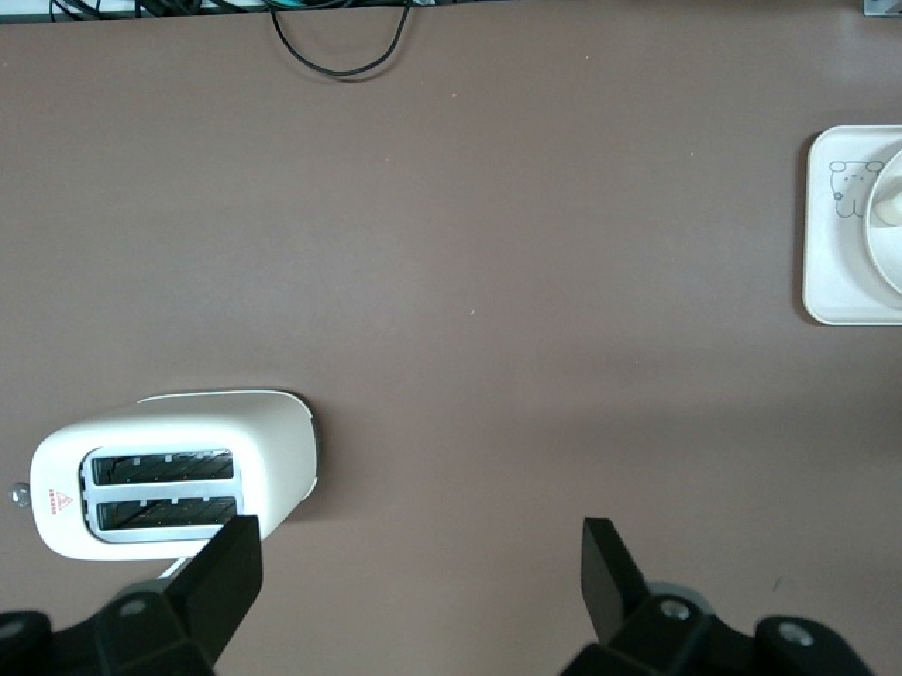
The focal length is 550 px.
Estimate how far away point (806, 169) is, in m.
0.612
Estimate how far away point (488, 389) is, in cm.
63.4
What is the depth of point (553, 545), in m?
0.642
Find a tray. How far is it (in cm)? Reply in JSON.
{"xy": [843, 289], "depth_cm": 61.2}
